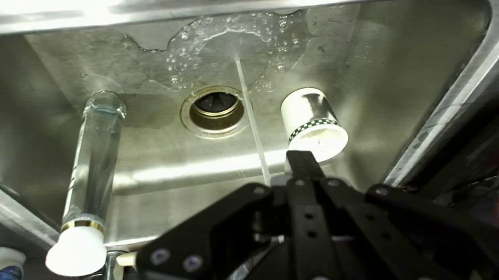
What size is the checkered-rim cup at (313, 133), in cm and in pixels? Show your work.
Actual size ≈ 11.3 cm
Endpoints: (290, 93), (328, 159)
Size in pixels = √((328 - 290)² + (159 - 93)²) = 76 px
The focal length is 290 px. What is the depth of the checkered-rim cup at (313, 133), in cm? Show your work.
Distance from the camera = focal length × actual size / size in pixels = 290 × 11.3 / 76 = 43.1 cm
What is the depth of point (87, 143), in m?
0.332
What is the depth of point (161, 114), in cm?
41.8
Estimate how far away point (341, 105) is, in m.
0.451
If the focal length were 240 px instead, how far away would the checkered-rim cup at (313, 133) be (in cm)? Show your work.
Distance from the camera = focal length × actual size / size in pixels = 240 × 11.3 / 76 = 35.7 cm
